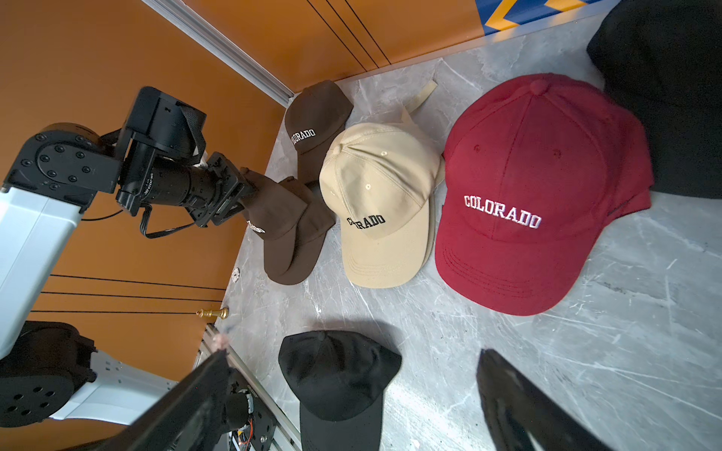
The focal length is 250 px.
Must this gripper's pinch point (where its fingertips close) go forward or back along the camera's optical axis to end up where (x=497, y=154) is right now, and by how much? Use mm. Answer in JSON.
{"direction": "forward", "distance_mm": 160}

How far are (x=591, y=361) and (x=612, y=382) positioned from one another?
0.020 meters

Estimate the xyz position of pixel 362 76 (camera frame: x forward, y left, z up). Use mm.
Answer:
(622, -23, 330)

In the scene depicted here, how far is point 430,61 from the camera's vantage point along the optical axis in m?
0.496

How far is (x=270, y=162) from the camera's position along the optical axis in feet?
2.616

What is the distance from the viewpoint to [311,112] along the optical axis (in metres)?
0.564

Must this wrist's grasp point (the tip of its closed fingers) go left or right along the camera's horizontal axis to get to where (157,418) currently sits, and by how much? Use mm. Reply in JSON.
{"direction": "left", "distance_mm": 50}

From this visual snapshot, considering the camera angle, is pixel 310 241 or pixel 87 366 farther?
pixel 310 241

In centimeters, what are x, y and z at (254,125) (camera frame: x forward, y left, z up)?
(79.5, 31.1, 27.8)

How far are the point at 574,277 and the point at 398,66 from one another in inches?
19.18

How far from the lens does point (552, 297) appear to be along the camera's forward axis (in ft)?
0.901

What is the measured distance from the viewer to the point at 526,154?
0.784 ft

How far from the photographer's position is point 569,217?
0.253m

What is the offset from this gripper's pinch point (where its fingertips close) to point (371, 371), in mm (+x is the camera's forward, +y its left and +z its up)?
(272, -26, -154)

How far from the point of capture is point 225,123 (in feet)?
2.418

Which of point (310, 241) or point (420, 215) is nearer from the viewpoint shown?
point (420, 215)

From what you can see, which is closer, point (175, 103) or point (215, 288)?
point (175, 103)

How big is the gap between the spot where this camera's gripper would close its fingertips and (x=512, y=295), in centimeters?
26.2

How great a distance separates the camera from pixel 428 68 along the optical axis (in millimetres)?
495

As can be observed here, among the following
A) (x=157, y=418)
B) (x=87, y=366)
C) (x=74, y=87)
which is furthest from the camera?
(x=74, y=87)

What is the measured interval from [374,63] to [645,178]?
53.2 cm

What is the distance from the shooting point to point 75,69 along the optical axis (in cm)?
52.6

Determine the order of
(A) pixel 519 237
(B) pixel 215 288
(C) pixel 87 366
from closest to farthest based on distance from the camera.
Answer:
(A) pixel 519 237, (C) pixel 87 366, (B) pixel 215 288

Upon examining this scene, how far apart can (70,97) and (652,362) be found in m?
0.986

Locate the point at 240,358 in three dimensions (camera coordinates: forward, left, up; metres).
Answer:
(0.634, 0.282, -0.324)

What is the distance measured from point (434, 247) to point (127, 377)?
49.2cm

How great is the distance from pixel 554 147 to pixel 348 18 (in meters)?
0.464
